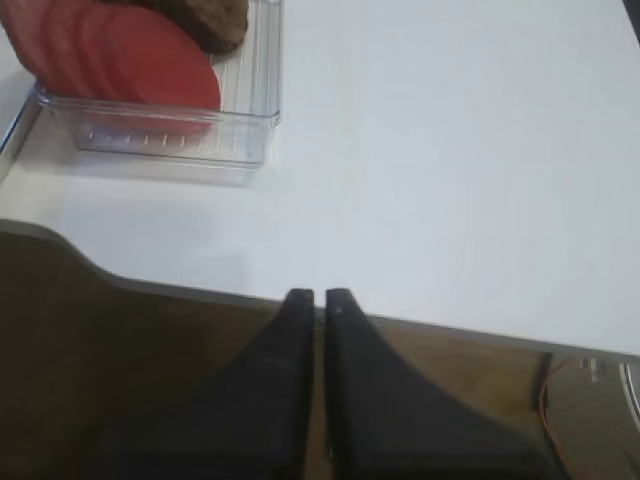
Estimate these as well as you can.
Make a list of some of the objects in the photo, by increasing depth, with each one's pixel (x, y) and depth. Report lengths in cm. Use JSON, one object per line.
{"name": "red round object", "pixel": [22, 20], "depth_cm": 25.2}
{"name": "red round object", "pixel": [58, 37], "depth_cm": 26.5}
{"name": "red round object", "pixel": [91, 19], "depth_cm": 27.9}
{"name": "red round object", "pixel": [147, 55], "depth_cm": 28.8}
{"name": "clear plastic basket", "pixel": [240, 134], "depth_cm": 33.5}
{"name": "brown fuzzy object", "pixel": [219, 27], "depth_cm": 34.5}

